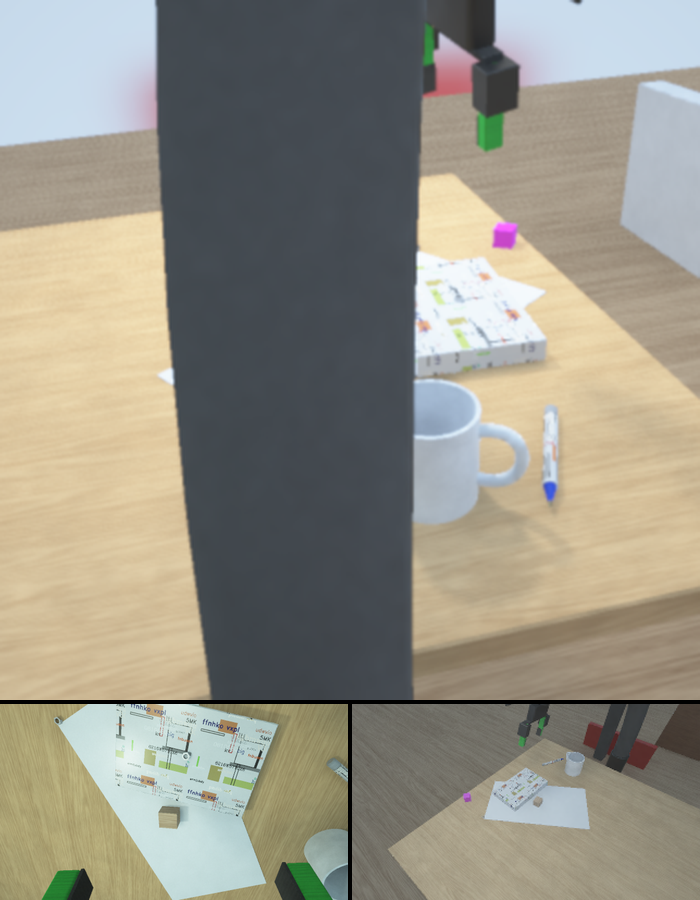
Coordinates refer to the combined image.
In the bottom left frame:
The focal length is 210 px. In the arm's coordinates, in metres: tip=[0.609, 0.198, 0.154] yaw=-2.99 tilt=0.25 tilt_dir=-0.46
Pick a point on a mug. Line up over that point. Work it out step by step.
Mug: pixel (346, 851)
Going straight down, the gripper lands at: (210, 773)
Error right in the image ≈ 0.186 m
Error up in the image ≈ -0.091 m
Image right, in the arm's axes = (cos(yaw), sin(yaw)) = (cos(-2.99), sin(-2.99)) = (-0.989, -0.151)
Image up, in the arm's axes = (-sin(yaw), cos(yaw)) = (0.151, -0.989)
Move = error right · image right + error up · image up = 0.186 · (-0.989, -0.151) + (-0.091) · (0.151, -0.989) = (-0.198, 0.062) m
Goal = tip + move = (0.609, 0.198) + (-0.198, 0.062) = (0.411, 0.260) m
Length of the move = √((-0.198)² + 0.062²) = 0.207 m
Lined up before moving (within 0.02 m)? 0.207 ≥ 0.02, so no
